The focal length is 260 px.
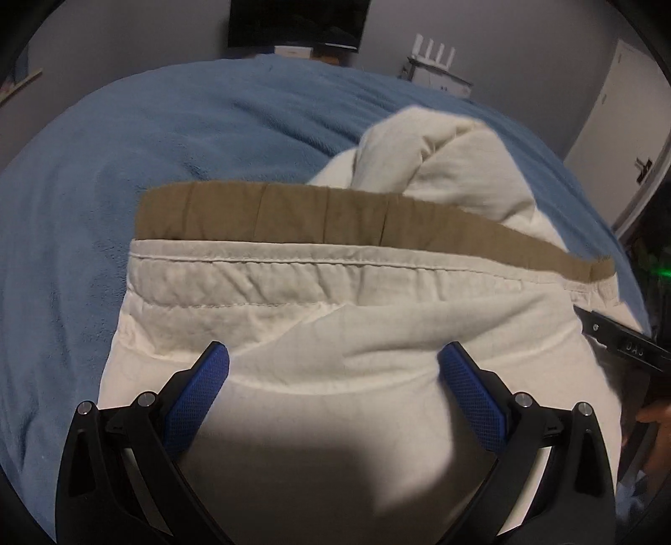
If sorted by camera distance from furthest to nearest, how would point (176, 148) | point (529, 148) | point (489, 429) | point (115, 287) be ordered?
point (529, 148) → point (176, 148) → point (115, 287) → point (489, 429)

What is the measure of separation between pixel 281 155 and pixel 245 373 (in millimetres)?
233

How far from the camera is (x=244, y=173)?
235 mm

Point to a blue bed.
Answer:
(127, 168)

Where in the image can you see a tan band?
(335, 219)

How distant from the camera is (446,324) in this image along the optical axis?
4.11 inches

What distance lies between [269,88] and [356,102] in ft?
0.513

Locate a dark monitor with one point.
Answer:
(299, 20)

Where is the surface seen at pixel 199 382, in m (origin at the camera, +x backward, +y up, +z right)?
(-0.080, -0.039, -0.050)

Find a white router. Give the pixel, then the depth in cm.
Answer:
(437, 64), 98.4 cm

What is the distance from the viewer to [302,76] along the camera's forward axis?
42.1 cm

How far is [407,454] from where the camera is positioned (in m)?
0.080

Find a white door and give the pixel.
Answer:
[621, 127]

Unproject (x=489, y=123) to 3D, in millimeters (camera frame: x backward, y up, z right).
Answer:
(-493, 392, 395)

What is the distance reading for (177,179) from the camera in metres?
0.216

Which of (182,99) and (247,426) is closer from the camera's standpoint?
(247,426)

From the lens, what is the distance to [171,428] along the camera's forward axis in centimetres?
5.7

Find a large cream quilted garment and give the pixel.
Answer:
(345, 335)

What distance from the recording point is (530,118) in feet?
4.003

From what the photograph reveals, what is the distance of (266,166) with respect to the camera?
246 mm

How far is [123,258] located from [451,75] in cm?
156.9

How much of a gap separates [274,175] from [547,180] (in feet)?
1.772

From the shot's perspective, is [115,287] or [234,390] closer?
[234,390]
